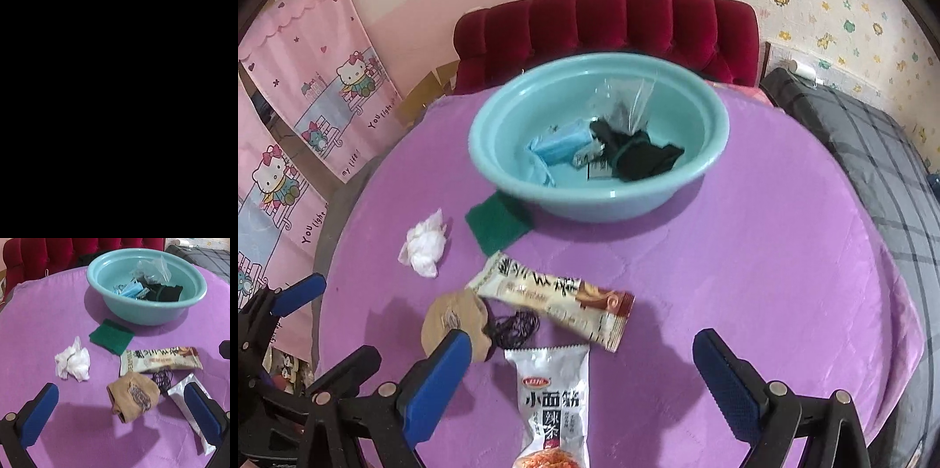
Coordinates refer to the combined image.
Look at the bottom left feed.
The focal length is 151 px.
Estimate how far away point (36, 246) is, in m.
0.772
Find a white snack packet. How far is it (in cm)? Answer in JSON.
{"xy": [179, 395], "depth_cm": 21.5}
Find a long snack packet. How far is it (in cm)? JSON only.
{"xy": [159, 361], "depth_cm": 25.0}
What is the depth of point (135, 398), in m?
0.201
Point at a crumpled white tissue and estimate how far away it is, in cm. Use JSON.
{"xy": [72, 363], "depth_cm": 22.4}
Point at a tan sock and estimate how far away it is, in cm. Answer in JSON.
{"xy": [134, 396], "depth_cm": 20.3}
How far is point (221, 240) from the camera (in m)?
1.260
